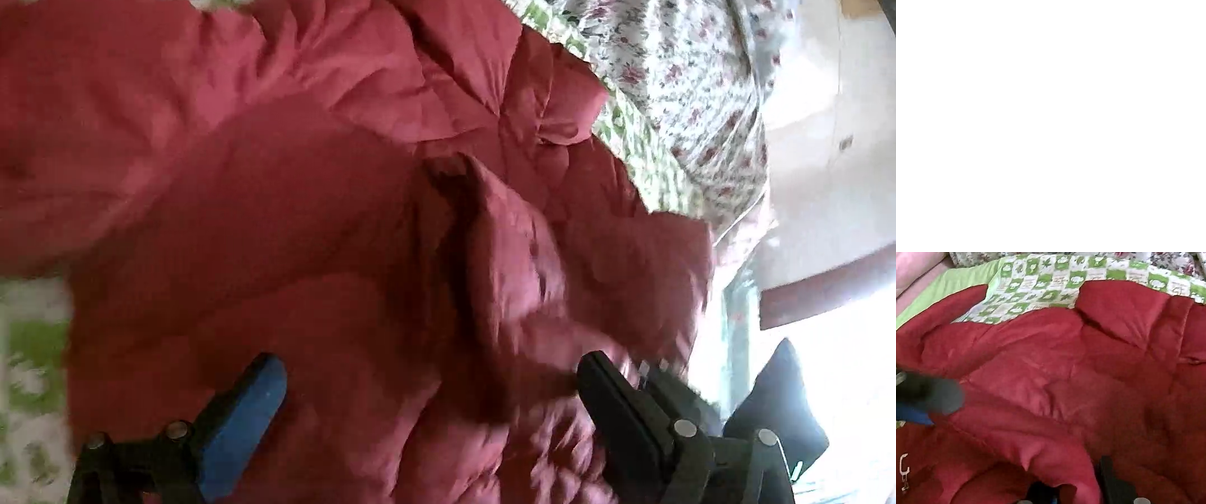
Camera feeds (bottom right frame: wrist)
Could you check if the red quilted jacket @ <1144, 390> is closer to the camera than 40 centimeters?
yes

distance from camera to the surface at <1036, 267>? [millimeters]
about 473 millimeters

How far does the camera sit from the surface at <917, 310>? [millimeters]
about 594 millimeters

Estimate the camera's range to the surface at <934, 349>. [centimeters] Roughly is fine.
about 28 centimeters

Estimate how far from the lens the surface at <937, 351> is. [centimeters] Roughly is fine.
about 27 centimeters

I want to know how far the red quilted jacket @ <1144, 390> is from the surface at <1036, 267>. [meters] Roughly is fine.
about 0.41 meters

